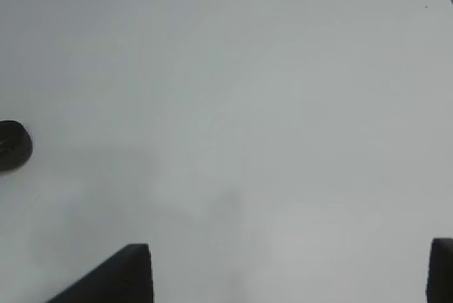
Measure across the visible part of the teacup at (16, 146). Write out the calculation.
Physical size: about 4.5 cm
Edges: (16, 121), (16, 168)
Size in the image = 168 - 121 = 47 px
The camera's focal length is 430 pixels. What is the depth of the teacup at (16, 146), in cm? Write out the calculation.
Depth = focal length * physical size / size in the image = 430 * 4.5 / 47 = 41.2 cm
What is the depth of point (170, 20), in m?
0.56
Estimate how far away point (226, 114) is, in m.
0.46
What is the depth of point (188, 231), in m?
0.38
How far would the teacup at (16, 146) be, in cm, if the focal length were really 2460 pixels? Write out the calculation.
Depth = focal length * physical size / size in the image = 2460 * 4.5 / 47 = 235.5 cm
